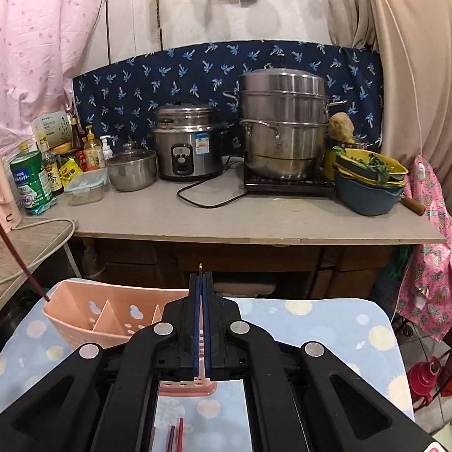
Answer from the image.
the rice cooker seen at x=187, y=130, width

About 22.5 cm.

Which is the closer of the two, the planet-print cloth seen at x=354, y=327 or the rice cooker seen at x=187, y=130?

The planet-print cloth.

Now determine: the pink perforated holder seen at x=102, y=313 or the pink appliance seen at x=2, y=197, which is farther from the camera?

The pink appliance.

